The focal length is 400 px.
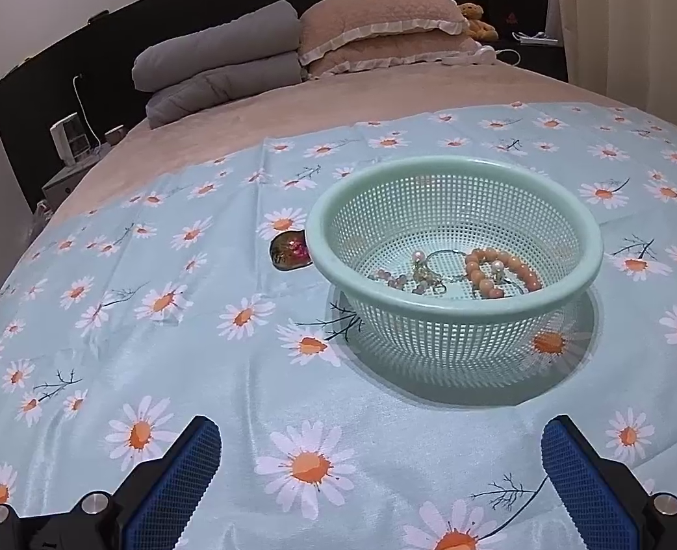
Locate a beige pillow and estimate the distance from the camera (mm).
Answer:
[380,24], 1276 mm

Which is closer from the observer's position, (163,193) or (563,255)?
(563,255)

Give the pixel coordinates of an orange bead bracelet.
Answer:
(500, 275)

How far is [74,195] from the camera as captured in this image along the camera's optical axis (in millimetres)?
876

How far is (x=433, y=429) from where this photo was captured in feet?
0.729

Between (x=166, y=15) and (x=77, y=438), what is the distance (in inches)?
72.19

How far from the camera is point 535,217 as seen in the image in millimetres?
310

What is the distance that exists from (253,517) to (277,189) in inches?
16.02

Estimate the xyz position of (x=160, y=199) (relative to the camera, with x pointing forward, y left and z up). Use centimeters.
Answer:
(61.7, 30.0, 12.9)

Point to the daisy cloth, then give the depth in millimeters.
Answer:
(186, 376), 288 millimeters

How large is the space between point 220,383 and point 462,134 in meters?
0.527

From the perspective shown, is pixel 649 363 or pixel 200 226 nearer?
pixel 649 363

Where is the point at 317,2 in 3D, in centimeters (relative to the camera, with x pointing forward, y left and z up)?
(147.4, 12.5, 120.9)

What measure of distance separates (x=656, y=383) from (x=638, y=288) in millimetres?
101

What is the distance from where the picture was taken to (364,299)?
215 mm

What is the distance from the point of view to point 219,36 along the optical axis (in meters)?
1.207

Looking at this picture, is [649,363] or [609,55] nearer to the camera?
[649,363]

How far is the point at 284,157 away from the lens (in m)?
0.624

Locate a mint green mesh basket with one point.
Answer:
[589,262]

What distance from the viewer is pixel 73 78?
1.449 meters

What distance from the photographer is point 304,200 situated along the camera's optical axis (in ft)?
1.567
